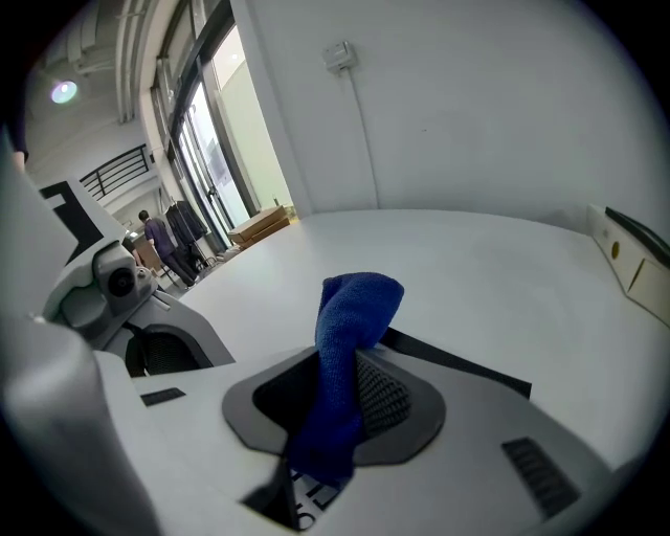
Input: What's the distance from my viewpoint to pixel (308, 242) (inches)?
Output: 14.6 inches, roughly.
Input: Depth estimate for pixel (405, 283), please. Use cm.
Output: The depth is 17.4 centimetres.
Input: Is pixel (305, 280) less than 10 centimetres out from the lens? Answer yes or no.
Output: no
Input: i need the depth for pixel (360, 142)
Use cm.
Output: Approximately 39.4 centimetres.
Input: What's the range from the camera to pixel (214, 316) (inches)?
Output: It's 8.6 inches away.
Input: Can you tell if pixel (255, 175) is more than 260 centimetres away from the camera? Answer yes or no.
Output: no
